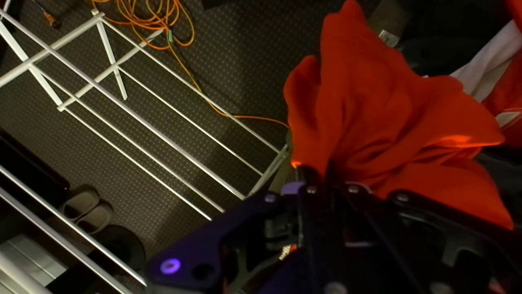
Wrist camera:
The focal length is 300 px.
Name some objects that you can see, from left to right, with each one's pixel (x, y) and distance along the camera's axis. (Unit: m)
1. white drying rack: [62, 97]; 1.383 m
2. gray slipper: [79, 205]; 1.515 m
3. gray slipper: [96, 220]; 1.520 m
4. black cloth: [441, 37]; 0.494 m
5. white cloth: [478, 77]; 0.444 m

